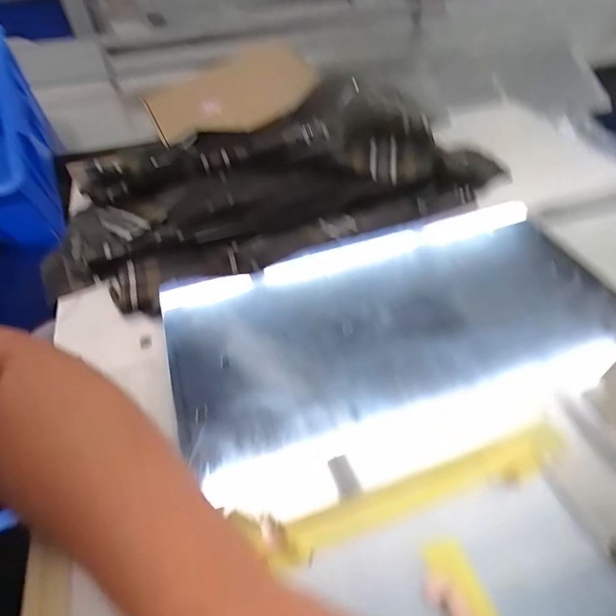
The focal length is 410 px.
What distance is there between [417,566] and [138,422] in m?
0.21

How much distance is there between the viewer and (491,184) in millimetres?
589

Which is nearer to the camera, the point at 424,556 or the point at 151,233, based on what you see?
the point at 424,556

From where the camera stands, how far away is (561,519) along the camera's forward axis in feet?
0.91

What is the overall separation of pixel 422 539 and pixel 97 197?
56.6cm

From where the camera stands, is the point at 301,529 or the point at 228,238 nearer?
the point at 301,529

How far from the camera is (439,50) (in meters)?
1.17

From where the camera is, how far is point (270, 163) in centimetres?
53.6

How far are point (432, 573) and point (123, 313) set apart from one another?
373 millimetres

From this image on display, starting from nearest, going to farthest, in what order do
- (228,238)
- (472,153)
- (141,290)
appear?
1. (141,290)
2. (228,238)
3. (472,153)

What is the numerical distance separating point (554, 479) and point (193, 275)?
15.09 inches

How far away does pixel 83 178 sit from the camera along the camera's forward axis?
622 mm

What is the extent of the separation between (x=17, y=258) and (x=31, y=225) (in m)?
0.12

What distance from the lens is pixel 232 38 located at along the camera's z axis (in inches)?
38.30

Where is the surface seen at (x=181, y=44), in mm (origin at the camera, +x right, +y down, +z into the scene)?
(-281, -586, 913)

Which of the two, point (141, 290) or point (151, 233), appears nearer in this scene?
point (141, 290)

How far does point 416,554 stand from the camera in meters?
0.27

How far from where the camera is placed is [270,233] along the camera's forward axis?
1.733ft

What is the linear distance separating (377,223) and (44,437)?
0.45 metres

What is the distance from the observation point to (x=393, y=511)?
289mm

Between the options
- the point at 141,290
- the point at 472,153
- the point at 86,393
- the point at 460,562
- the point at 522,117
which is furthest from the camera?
the point at 522,117

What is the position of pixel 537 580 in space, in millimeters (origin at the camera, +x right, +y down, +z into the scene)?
(147, 174, 262)

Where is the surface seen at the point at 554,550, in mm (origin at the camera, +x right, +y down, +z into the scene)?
(162, 159, 268)
